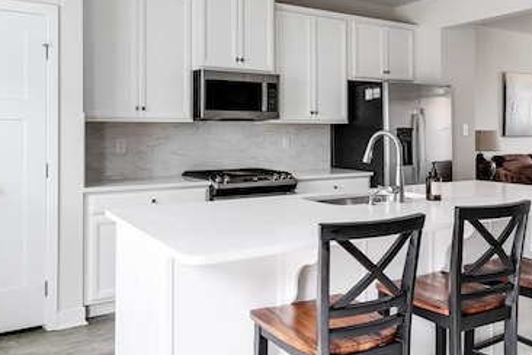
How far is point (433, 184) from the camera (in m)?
2.64
